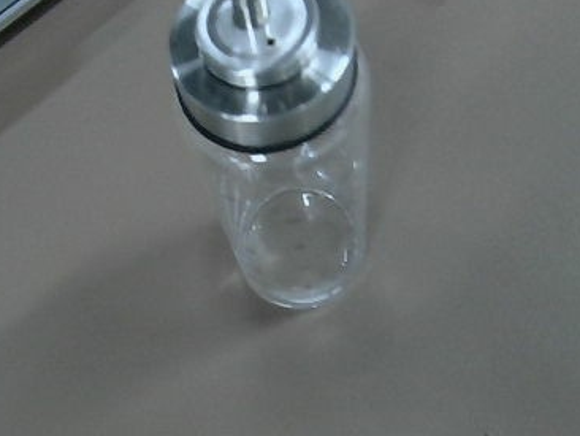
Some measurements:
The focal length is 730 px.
Work out how far the point at (476, 357) is from the point at (463, 15). In mm, please. Tell me briefly.

Somewhere around 174mm.

Guess how far the point at (125, 355) is from the lens. In mm, please. Tell me briefly.

Around 340mm.

Which object lies further away from the lens, the point at (476, 357) or the point at (463, 15)? Tell me briefly.

The point at (463, 15) is more distant.

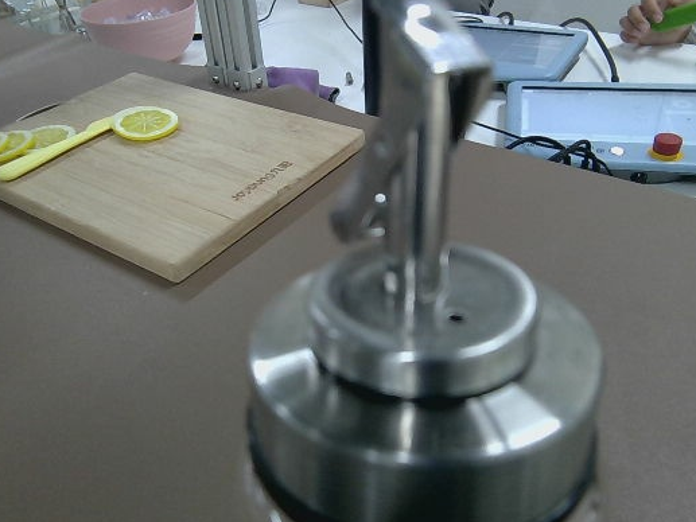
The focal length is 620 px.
Work out how far the point at (490, 386) is from the point at (142, 218). In mm, please. Tell me briefly.

Somewhere around 371mm.

Guess how far the point at (142, 218) is from the lens. In mm, please. Tell me briefly.

Around 473mm.

Which object lies further away from the lens, the point at (70, 156) or the point at (510, 32)? Tell me briefly.

The point at (510, 32) is more distant.

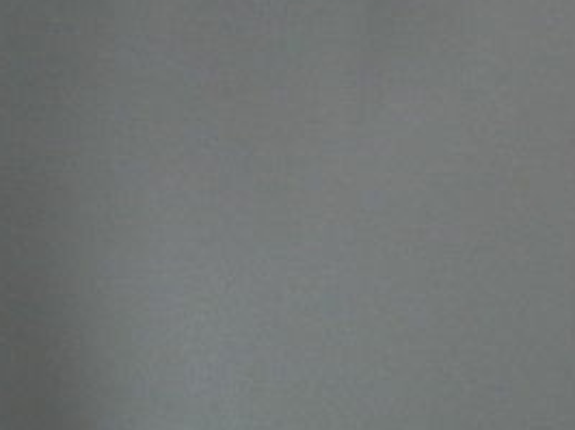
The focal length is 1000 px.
Work out how far the point at (383, 251) is from the point at (565, 173). In mm, please. Tell me briefly.

Somewhere around 75mm.

Guess how far the point at (33, 411) is from the lens. In mm, please. Tell me briefly.

Around 380mm.

